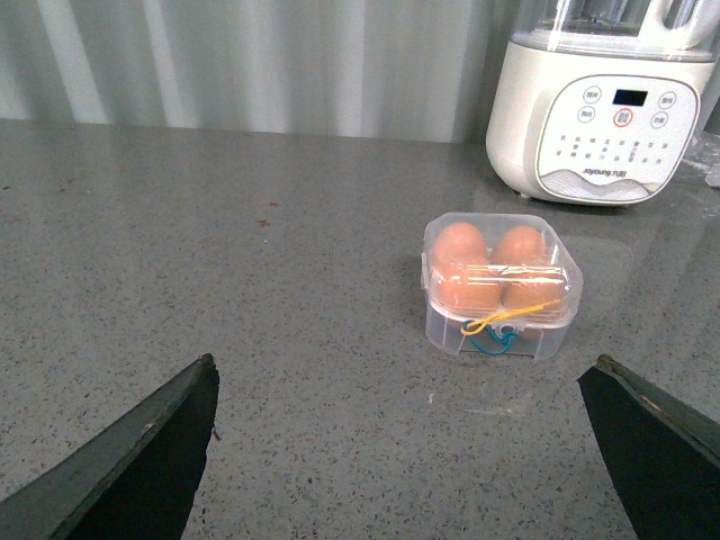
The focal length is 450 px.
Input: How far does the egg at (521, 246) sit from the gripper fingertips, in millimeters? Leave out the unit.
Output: 256
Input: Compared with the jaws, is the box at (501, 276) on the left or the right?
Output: right
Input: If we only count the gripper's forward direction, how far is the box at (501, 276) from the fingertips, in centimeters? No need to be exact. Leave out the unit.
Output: 17
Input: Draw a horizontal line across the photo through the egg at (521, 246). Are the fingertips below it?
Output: yes
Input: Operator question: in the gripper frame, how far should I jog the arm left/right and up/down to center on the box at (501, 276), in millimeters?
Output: 83 to the right; 76 down
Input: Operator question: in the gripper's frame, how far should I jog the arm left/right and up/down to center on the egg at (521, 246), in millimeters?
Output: 111 to the right; 76 down
